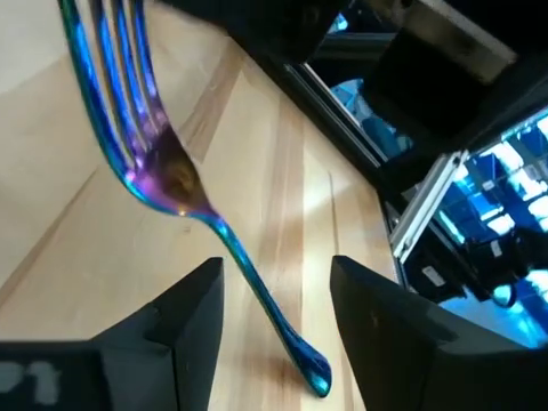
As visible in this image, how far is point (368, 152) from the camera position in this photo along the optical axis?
486 millimetres

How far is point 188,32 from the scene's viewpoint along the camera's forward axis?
32.8 centimetres

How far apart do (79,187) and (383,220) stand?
1.203 feet

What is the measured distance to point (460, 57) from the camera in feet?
0.39

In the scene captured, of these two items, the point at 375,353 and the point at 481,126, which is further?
the point at 481,126

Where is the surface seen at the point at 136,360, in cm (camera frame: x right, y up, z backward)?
(-1.5, -1.7, -4.0)

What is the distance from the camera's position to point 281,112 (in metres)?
0.40

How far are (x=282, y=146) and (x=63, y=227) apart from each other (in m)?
0.23

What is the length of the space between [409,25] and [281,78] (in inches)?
12.52

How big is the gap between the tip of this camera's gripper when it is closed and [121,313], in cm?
6.5

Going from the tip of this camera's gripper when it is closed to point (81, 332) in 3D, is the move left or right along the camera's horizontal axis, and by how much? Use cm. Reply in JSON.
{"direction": "left", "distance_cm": 6.6}

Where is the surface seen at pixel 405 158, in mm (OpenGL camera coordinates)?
(167, 60, -482)

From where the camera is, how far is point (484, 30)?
0.375ft

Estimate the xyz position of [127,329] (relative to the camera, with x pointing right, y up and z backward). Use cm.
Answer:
(-2.6, -2.2, -6.3)

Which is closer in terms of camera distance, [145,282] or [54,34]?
[145,282]

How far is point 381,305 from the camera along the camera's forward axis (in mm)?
76

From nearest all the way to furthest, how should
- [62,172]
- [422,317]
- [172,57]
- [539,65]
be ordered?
[422,317] → [539,65] → [62,172] → [172,57]

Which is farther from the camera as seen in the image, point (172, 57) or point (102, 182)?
point (172, 57)

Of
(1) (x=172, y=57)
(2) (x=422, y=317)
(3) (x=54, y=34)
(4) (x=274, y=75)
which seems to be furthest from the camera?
(4) (x=274, y=75)

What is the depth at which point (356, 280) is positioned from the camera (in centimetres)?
8.9

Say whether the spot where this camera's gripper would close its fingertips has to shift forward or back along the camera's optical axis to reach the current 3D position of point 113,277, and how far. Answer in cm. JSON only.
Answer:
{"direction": "forward", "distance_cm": 2.7}

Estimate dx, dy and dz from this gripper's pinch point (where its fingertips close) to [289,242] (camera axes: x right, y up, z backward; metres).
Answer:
(0.008, -0.005, -0.145)

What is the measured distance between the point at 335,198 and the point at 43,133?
27.1cm

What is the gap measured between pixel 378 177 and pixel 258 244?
312mm

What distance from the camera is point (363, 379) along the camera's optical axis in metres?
0.09

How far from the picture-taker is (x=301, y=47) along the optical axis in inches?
4.61

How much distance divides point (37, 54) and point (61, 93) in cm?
2.4
